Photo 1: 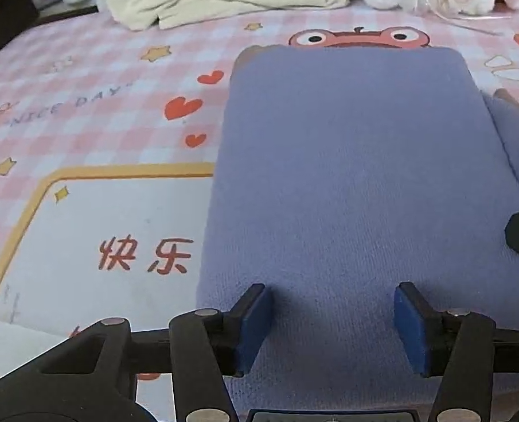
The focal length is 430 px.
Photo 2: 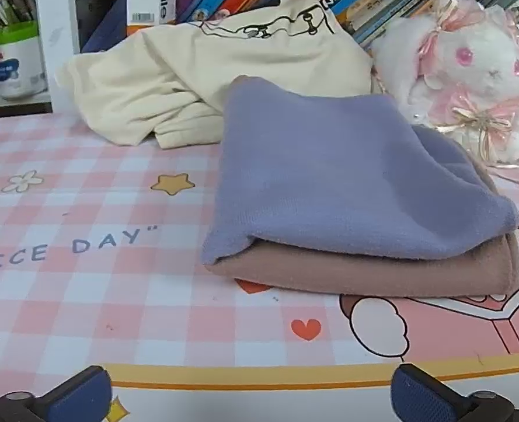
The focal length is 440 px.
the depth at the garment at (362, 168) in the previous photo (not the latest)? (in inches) About 7.3 inches.
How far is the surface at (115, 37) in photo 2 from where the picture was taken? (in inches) Maybe 19.5 inches.
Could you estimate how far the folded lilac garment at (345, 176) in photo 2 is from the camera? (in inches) It's roughly 10.6 inches from the lens.
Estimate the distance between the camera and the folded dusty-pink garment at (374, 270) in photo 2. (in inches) About 9.4 inches from the camera.
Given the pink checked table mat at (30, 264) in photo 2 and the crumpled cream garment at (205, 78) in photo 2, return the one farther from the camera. Looks like the crumpled cream garment.
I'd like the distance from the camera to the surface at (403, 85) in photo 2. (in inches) 16.4 inches, roughly.
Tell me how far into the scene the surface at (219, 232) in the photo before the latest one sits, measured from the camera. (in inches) The surface at (219, 232) in the photo before the latest one sits about 7.0 inches away.
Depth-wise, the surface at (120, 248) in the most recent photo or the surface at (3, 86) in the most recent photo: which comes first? I'd say the surface at (120, 248) in the most recent photo.
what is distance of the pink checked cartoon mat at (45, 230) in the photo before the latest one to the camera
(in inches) Its depth is about 10.9 inches.
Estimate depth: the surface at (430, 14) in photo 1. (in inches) Somewhere near 16.3 inches.
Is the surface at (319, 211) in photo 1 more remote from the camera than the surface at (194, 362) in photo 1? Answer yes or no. Yes
